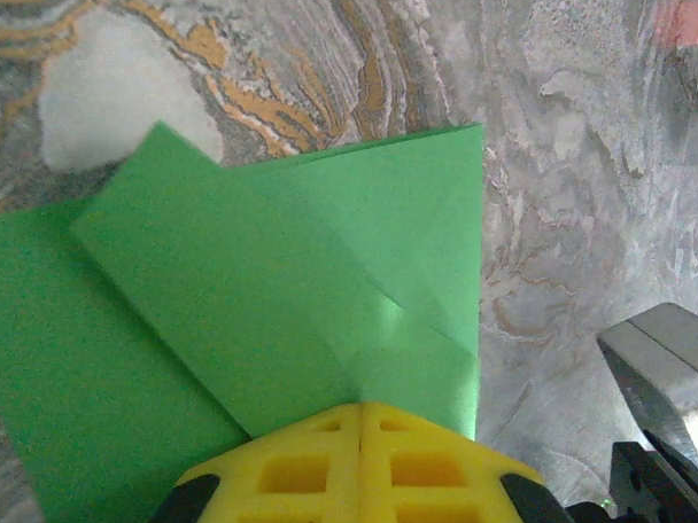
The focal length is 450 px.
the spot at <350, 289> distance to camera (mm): 83
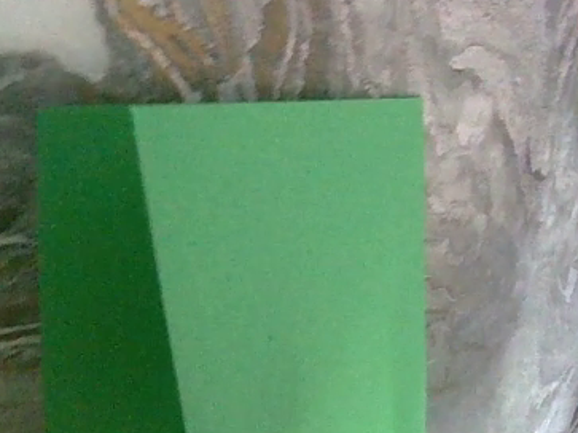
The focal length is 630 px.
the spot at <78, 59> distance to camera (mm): 76
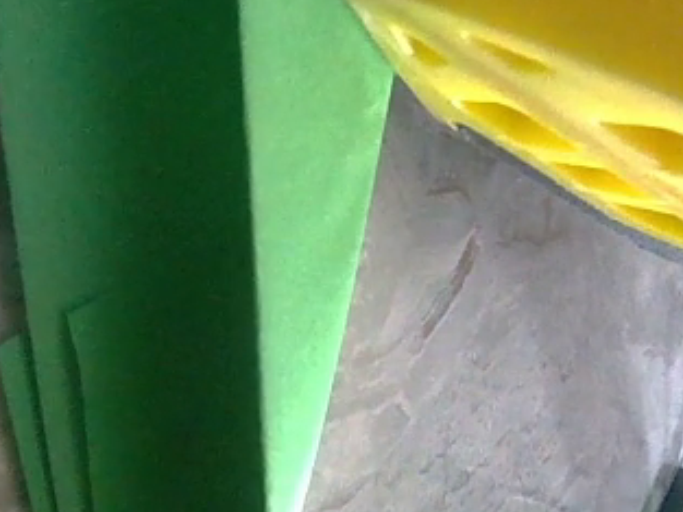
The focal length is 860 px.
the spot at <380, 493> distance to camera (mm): 130
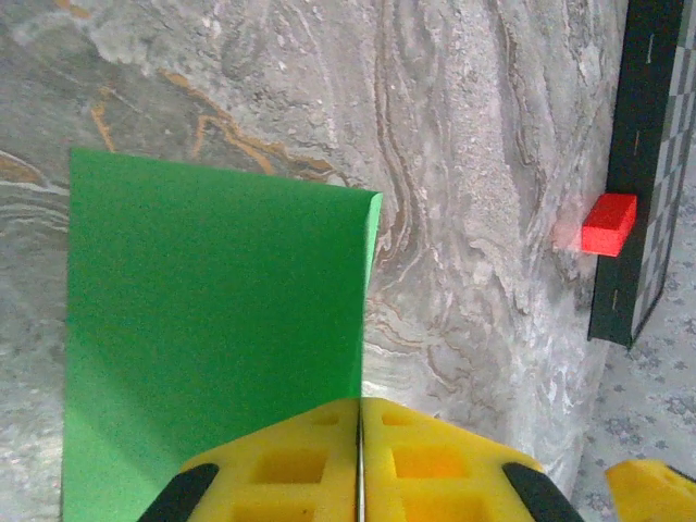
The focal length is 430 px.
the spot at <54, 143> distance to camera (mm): 90
